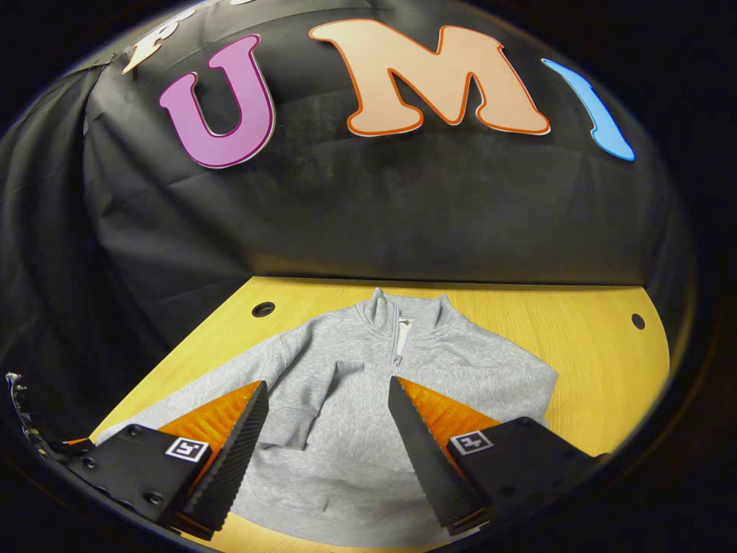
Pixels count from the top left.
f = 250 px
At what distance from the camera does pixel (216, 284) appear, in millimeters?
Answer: 575
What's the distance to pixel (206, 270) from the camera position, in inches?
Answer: 21.2
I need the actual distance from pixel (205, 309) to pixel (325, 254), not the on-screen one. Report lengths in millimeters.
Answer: 441
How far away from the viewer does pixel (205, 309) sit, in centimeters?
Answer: 61.9
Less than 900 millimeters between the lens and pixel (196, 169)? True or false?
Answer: true
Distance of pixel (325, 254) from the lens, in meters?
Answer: 0.511
